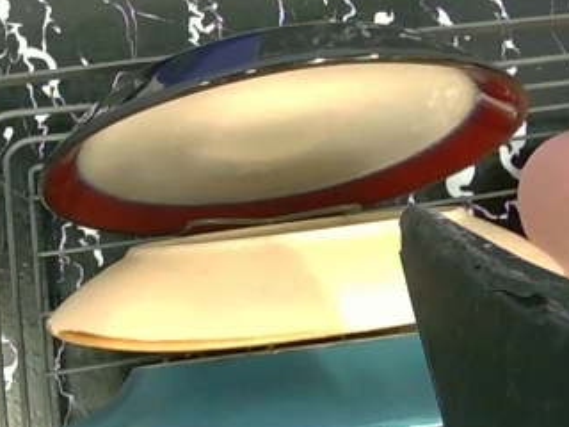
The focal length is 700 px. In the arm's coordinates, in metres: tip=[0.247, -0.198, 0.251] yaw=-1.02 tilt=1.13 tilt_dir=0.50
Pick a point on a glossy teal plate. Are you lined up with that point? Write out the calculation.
Glossy teal plate: at (347, 388)
Going straight down, the gripper lands at: (174, 256)
Offset right in the image ≈ 0.047 m
Offset up in the image ≈ -0.038 m
Image right, in the arm's axes = (cos(yaw), sin(yaw)) = (cos(-1.02), sin(-1.02)) = (0.523, -0.852)
Image up, in the arm's axes = (-sin(yaw), cos(yaw)) = (0.852, 0.523)
Move = offset right · image right + offset up · image up = 0.047 · (0.523, -0.852) + (-0.038) · (0.852, 0.523) = (-0.008, -0.060) m
Target = tip + move = (0.247, -0.198) + (-0.008, -0.060) = (0.239, -0.258) m
Distance to move = √((-0.008)² + (-0.060)²) = 0.061 m
Lined up (within 0.02 m)? 0.061 ≥ 0.02, so no
